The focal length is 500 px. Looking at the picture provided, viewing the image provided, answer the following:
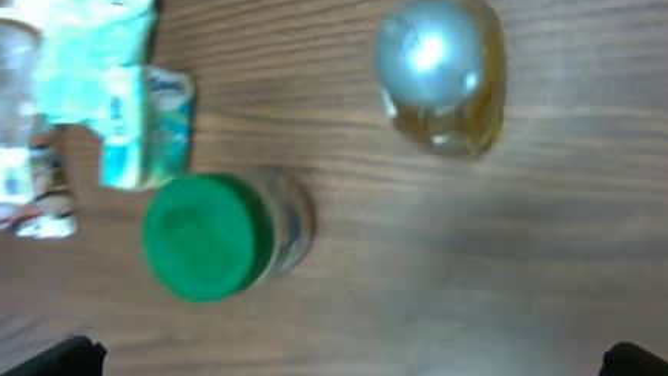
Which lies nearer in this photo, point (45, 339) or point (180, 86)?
point (180, 86)

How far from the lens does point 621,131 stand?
0.864 ft

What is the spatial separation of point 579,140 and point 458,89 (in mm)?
169

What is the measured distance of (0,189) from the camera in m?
0.372

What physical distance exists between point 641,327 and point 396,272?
0.461 ft

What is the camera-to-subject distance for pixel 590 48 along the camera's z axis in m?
0.266

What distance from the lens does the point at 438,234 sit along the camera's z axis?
0.982ft

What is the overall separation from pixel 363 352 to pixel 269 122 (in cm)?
16.1

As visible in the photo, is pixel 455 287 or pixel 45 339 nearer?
pixel 455 287

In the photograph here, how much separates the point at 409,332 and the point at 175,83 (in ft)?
0.711

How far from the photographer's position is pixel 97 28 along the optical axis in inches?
13.44

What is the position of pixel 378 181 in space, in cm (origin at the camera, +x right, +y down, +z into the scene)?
(2.8, -0.4, 30.9)

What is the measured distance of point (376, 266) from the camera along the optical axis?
0.313 m

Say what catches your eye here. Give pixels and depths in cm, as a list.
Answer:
- bottle [441,69]: 13.4 cm

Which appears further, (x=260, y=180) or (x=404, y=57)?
(x=260, y=180)

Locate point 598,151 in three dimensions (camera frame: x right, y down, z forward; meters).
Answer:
(0.147, -0.020, 0.268)

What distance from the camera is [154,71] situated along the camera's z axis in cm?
31.0

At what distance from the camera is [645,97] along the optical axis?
0.847 feet
